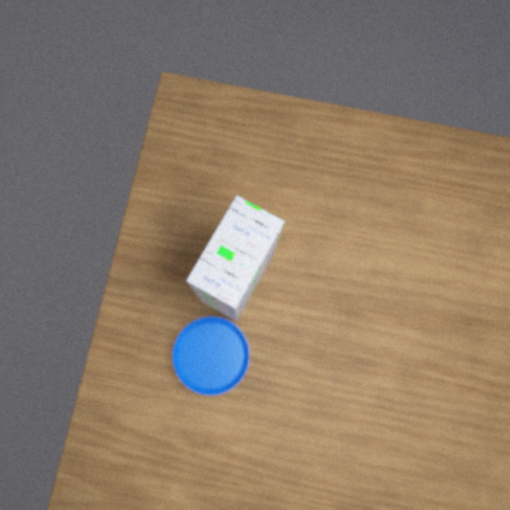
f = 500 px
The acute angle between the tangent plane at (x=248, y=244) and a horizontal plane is 0°.
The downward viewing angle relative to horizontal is 79°.
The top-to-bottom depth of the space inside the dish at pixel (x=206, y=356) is 1.2 centimetres.
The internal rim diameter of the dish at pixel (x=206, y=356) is 9.7 centimetres.
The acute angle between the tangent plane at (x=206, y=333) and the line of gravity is 90°.
